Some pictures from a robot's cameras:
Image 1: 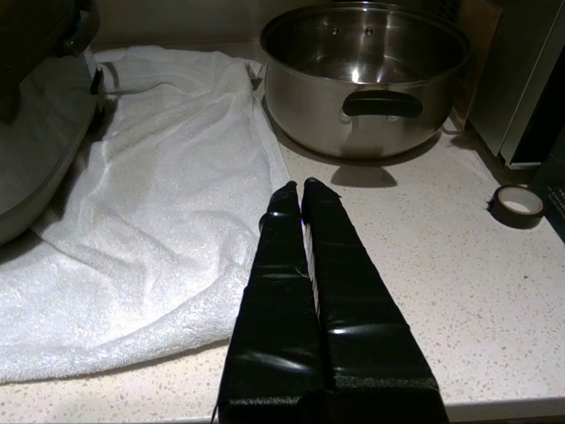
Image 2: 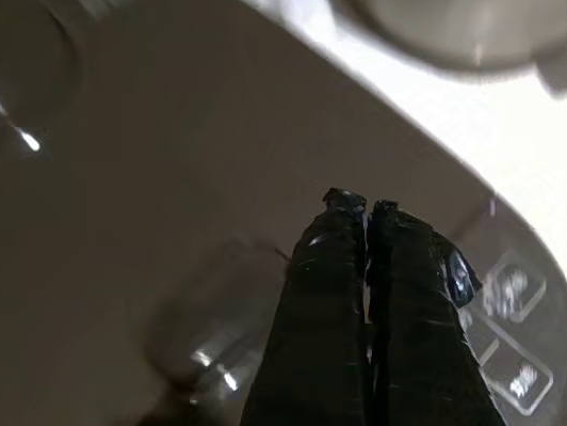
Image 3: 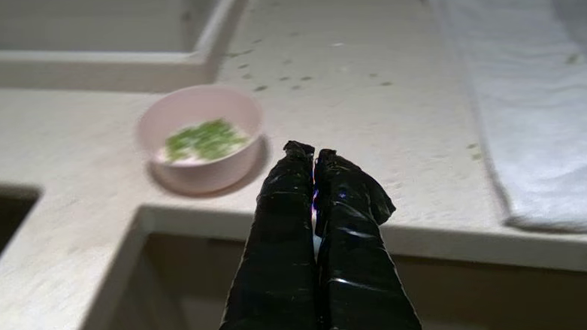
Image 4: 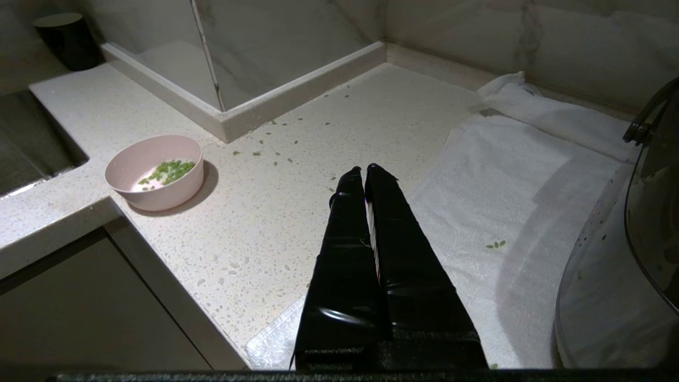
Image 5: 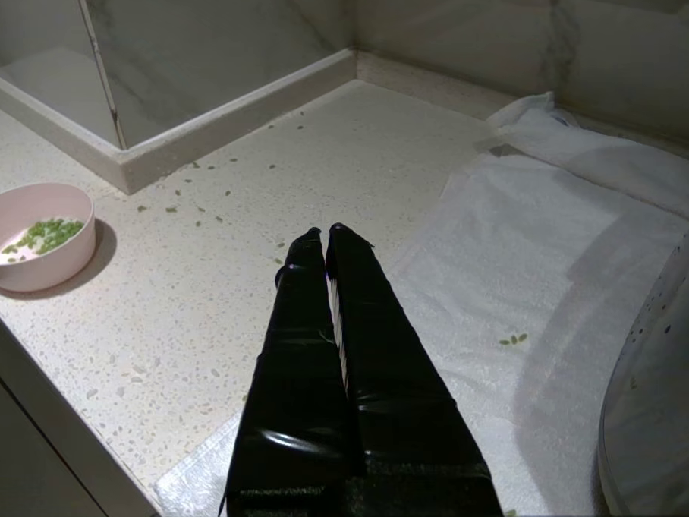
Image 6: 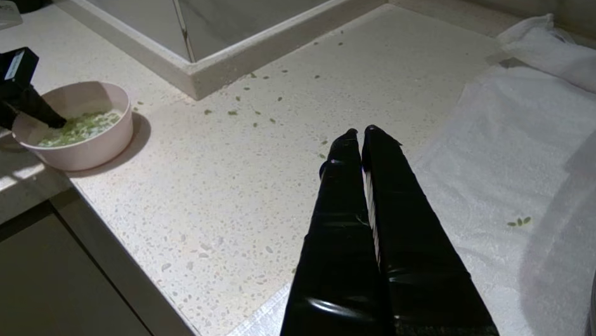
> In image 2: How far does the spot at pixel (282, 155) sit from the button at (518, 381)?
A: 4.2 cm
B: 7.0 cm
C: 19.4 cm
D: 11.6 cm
D: 11.6 cm
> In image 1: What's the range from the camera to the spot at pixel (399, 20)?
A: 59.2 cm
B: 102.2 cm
A: 59.2 cm
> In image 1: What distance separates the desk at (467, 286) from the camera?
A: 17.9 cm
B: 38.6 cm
B: 38.6 cm
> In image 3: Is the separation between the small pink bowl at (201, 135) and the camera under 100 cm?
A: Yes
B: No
A: Yes
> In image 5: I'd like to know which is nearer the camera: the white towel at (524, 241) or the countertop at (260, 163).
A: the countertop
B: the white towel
B: the white towel
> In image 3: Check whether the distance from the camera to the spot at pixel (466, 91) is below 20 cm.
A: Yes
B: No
B: No
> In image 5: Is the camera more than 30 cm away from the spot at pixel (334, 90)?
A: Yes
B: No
A: Yes
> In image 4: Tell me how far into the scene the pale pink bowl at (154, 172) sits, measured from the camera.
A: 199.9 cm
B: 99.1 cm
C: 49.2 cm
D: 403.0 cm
C: 49.2 cm
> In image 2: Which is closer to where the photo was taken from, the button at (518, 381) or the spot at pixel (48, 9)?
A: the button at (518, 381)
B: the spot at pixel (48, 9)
A: the button at (518, 381)
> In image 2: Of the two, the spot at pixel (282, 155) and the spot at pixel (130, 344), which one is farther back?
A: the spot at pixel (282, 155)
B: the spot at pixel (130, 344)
A: the spot at pixel (282, 155)
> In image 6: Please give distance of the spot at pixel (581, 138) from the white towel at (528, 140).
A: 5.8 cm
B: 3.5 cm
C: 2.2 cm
A: 5.8 cm
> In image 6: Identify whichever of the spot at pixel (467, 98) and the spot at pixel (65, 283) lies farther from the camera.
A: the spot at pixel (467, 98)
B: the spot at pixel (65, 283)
B: the spot at pixel (65, 283)
